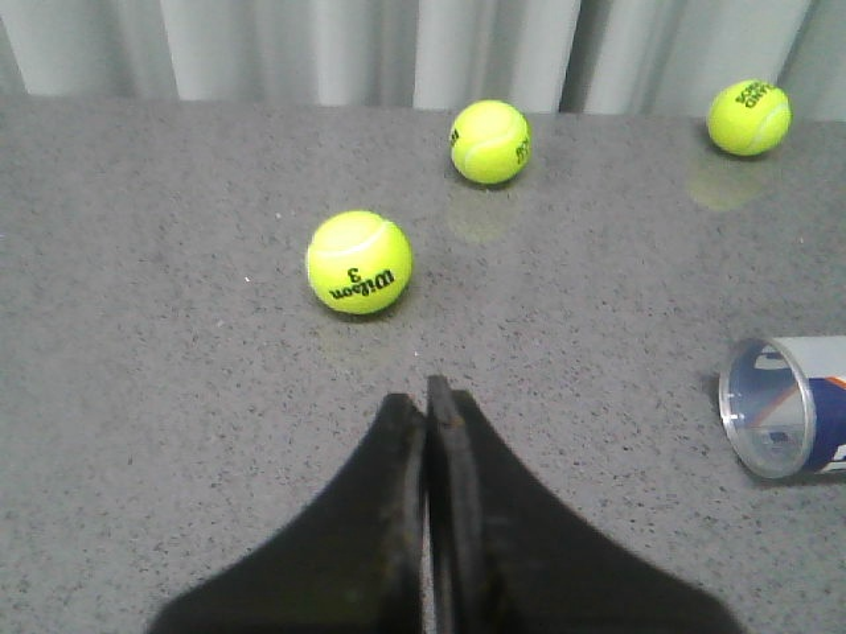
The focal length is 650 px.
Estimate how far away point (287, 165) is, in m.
0.561
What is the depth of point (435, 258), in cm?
48.1
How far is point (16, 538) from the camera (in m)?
0.318
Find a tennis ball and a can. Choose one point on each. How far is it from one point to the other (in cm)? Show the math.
Tennis ball: at (360, 260), depth ~ 39.4 cm
Can: at (783, 383), depth ~ 37.1 cm
Gap across the image ~ 25.3 cm
Depth gap = 39.4 - 37.1 = 2.3 cm
Total distance = sqrt(gap across the image**2 + depth gap**2) = sqrt(25.3**2 + 2.3**2) = 25.4 cm
